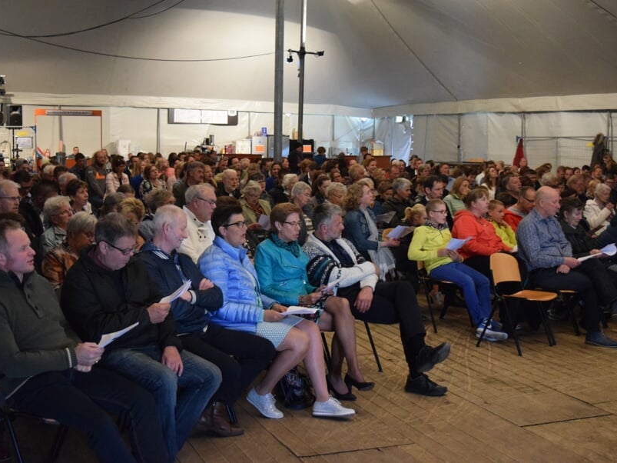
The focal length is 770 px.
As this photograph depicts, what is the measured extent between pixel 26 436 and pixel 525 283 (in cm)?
391

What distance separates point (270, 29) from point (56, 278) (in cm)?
1674

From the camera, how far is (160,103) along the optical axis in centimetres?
2141

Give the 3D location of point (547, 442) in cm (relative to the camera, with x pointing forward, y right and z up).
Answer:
(387, 121, -107)

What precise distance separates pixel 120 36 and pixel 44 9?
1963 mm

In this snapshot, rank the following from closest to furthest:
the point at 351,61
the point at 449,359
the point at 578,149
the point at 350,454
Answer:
the point at 350,454, the point at 449,359, the point at 578,149, the point at 351,61

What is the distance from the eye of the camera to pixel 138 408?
10.1 ft

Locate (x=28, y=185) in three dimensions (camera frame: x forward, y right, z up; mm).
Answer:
(7777, -2835, 462)

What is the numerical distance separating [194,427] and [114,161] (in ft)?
22.6

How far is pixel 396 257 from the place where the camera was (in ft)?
22.0

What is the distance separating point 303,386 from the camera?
4.32 metres

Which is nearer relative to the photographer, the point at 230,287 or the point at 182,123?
the point at 230,287

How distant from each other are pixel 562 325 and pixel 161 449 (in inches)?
173

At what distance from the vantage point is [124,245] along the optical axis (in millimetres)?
3286

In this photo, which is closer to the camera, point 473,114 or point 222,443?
point 222,443

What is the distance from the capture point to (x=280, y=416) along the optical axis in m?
4.11

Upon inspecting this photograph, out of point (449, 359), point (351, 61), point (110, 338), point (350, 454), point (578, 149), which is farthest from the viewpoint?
point (351, 61)

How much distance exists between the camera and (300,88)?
618 inches

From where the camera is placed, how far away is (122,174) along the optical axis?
33.4 feet

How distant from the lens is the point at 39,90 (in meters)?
19.9

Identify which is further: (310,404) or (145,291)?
(310,404)

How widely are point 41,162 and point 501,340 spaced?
44.1 ft

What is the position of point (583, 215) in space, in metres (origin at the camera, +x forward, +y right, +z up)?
(7.66, 2.75, 0.16)
